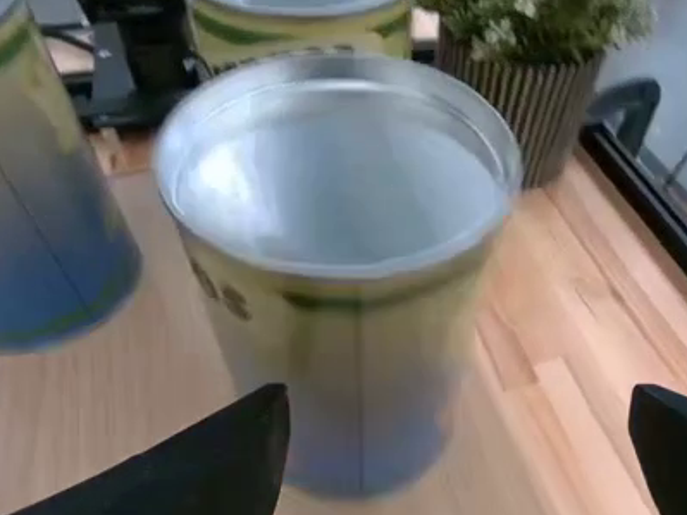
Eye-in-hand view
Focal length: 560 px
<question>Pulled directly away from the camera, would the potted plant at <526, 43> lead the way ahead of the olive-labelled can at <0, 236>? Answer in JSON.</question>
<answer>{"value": "yes"}</answer>
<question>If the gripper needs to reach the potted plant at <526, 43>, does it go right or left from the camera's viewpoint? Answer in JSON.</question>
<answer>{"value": "right"}</answer>
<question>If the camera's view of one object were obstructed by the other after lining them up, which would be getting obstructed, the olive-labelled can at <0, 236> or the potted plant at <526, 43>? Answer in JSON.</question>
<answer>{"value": "the potted plant"}</answer>
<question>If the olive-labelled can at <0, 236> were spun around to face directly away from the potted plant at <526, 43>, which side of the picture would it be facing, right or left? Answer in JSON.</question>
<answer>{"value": "left"}</answer>
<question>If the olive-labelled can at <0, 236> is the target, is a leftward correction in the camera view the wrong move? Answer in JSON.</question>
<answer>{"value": "no"}</answer>
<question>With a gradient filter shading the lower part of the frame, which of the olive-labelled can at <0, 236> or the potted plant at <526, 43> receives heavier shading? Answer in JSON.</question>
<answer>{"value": "the olive-labelled can"}</answer>
